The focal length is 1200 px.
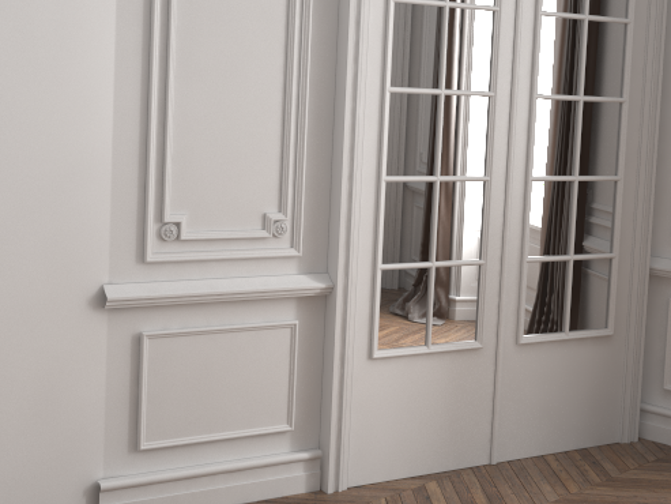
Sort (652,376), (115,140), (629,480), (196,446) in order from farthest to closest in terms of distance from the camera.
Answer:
(652,376) > (629,480) > (196,446) > (115,140)

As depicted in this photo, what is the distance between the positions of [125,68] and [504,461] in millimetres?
2234

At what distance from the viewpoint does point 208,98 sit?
4159mm

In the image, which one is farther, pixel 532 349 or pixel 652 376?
pixel 652 376

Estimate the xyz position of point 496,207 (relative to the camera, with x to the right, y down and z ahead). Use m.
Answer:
(0.64, -0.18, 4.76)

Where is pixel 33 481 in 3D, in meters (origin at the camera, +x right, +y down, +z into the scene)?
(-0.96, 0.73, 4.00)

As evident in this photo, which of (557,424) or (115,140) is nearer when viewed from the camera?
(115,140)

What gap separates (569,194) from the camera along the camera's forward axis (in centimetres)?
494

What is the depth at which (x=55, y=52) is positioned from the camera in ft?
12.5

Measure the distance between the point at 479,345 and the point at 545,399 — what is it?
1.48ft

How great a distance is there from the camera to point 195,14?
409 centimetres

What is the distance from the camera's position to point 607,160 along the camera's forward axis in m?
5.01

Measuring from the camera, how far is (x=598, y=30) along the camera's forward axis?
4.89 meters

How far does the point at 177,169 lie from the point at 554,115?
5.29 feet

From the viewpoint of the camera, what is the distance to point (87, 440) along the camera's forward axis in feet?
13.5

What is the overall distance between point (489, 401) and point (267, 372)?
100 cm

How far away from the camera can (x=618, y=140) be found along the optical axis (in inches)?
198

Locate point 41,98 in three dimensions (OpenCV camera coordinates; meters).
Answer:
(-0.91, -0.48, 3.82)

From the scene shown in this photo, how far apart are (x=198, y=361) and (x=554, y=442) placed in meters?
1.67

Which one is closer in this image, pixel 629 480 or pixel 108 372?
pixel 108 372

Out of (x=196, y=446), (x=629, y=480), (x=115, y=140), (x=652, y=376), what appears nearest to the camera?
(x=115, y=140)

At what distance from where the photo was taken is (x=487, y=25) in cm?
462

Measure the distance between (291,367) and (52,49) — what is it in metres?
1.43
